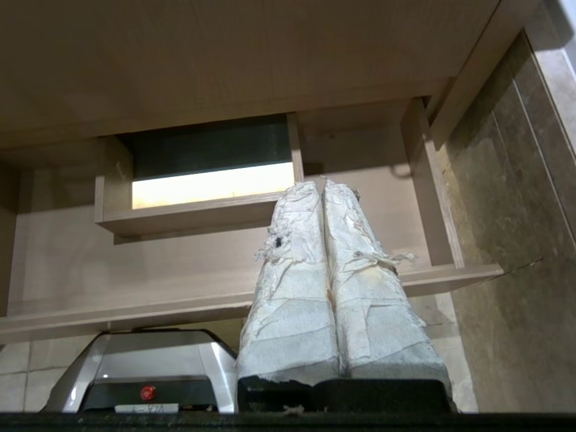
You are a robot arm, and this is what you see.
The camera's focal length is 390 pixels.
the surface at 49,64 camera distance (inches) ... 21
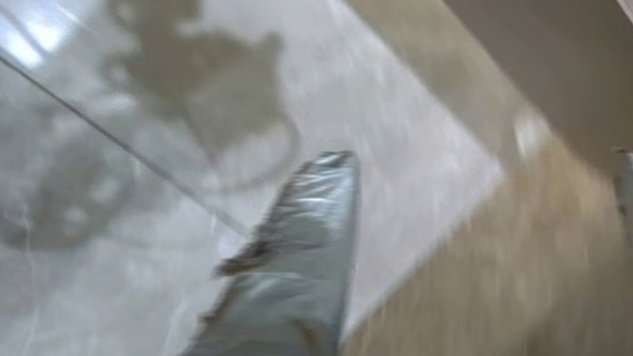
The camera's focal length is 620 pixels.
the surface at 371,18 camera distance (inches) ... 22
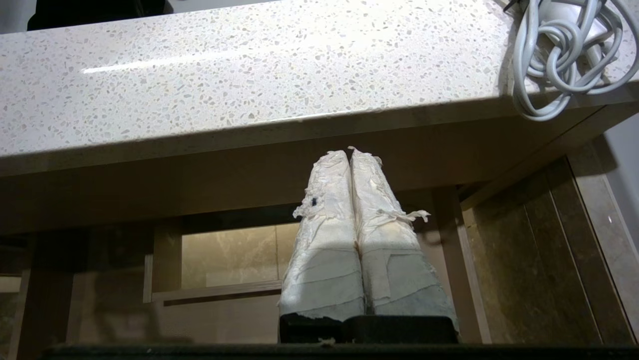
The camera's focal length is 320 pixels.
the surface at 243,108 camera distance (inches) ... 10
